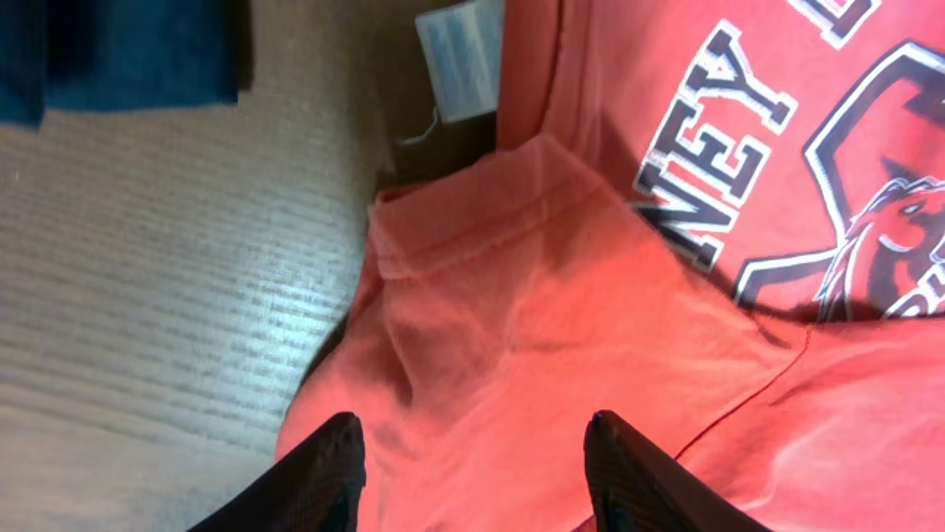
For the red fabric at (812, 237) versus the small white care label in the camera frame, the vertical direction is down.
Measured against the small white care label, the red fabric at (812, 237) falls to the right in the image.
